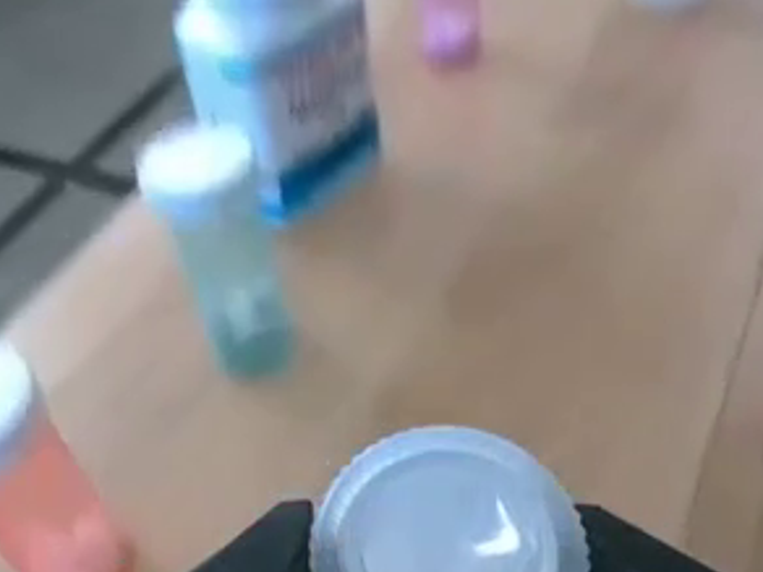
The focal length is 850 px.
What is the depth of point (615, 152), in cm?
26.9
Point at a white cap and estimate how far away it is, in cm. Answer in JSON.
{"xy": [448, 562], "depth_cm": 9.5}
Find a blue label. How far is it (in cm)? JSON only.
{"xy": [280, 66], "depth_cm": 22.7}
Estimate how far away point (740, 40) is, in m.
0.301
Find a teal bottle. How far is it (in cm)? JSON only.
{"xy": [220, 252], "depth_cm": 19.3}
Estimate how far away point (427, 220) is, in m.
0.259
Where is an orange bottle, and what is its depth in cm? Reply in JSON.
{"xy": [6, 476], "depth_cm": 15.1}
